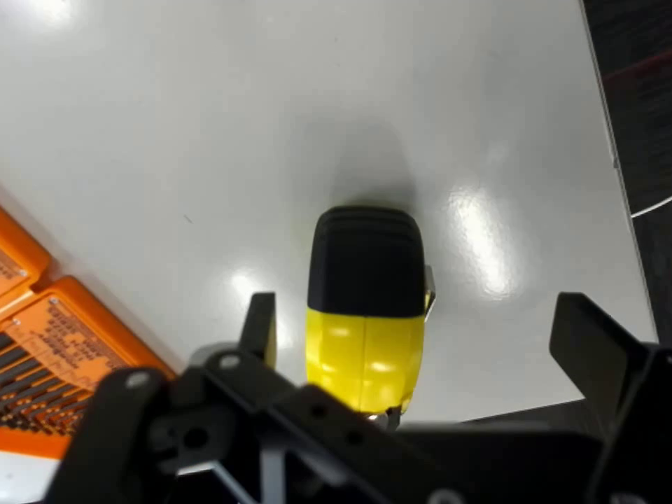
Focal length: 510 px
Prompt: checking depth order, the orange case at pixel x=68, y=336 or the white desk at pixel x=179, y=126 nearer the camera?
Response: The white desk

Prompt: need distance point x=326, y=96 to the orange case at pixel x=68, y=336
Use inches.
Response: 8.0 in

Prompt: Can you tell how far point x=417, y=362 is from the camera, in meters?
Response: 0.198 m

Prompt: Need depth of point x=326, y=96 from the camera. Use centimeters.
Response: 21.1 cm

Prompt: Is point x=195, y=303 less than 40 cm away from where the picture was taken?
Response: Yes

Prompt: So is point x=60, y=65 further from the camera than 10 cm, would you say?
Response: Yes

